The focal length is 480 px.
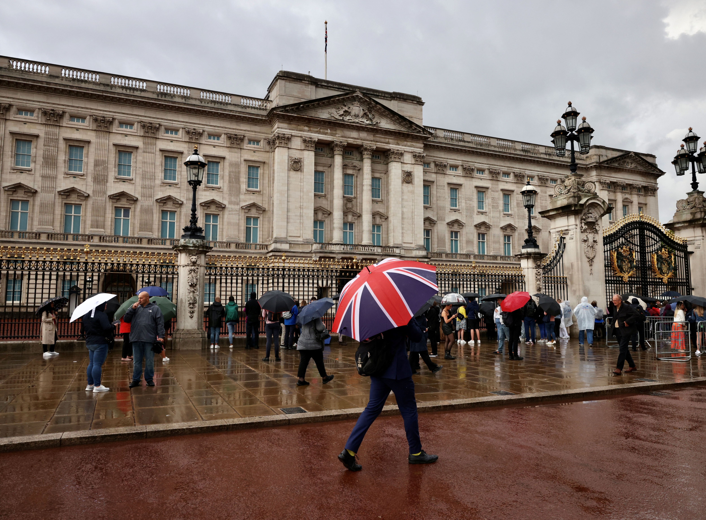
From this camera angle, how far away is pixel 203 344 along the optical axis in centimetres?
1546

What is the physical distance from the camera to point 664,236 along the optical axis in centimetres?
1889

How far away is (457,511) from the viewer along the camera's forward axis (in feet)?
12.5

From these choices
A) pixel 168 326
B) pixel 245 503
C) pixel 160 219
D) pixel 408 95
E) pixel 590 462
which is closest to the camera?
pixel 245 503

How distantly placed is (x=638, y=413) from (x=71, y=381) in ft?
32.9

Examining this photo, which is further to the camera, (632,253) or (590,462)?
(632,253)

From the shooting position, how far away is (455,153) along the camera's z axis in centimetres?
4744

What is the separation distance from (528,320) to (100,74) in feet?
117

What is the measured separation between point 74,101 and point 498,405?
38272 mm

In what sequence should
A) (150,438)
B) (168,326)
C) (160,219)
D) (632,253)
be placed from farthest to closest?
(160,219)
(632,253)
(168,326)
(150,438)

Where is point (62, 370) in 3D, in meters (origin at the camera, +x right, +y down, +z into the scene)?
(-6.50, 2.49, 10.65)

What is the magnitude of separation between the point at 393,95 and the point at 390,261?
4154 centimetres

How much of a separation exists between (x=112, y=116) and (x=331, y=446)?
3757cm

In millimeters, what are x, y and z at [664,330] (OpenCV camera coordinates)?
(8818, 2007, 13469)

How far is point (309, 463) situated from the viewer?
4957 millimetres

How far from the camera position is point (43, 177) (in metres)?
34.1

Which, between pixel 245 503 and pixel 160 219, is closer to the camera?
pixel 245 503

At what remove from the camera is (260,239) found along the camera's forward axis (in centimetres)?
3966

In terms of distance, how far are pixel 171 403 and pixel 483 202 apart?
148 feet

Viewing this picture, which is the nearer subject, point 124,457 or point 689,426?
point 124,457

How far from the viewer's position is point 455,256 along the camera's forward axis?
45594 mm

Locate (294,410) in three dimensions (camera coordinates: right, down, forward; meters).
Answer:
(-0.86, 2.20, 6.95)

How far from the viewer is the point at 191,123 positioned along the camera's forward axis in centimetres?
3812
